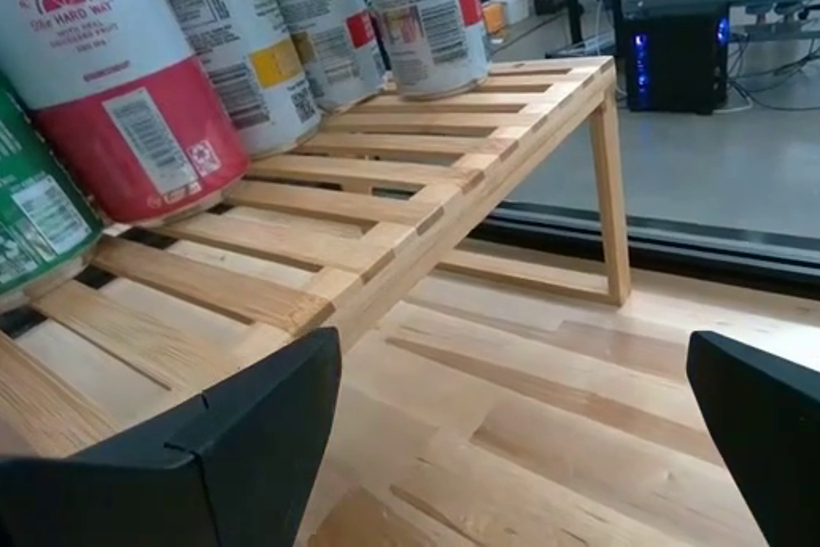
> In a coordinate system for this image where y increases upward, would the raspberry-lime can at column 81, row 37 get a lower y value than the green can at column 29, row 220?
No
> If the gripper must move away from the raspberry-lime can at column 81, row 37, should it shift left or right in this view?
Right
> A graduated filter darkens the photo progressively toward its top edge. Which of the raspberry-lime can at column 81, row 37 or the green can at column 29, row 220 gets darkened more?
The raspberry-lime can
